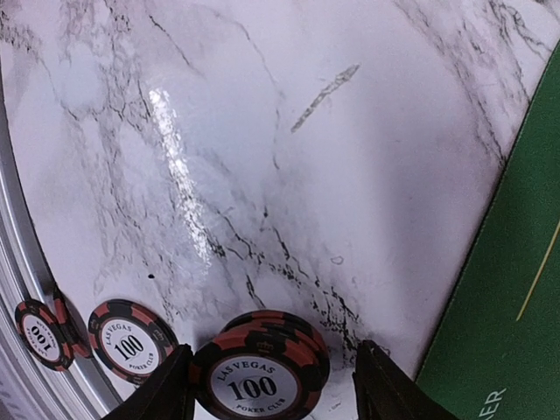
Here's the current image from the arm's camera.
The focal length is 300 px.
How far from the camera would you say the spot at pixel x=368, y=100 is?
Answer:
It's about 0.082 m away.
Report the depth value at the spot at pixel x=276, y=78.
Answer:
Approximately 0.083 m.
Give me the range from the camera to the spot at pixel x=467, y=325.
Answer:
Roughly 0.088 m from the viewpoint.
Straight-line distance, the spot at pixel x=467, y=325 to the spot at pixel x=297, y=150?
Answer:
0.087 m
The spot at pixel x=216, y=73 is less than 0.04 m from camera, true?
Answer:
no
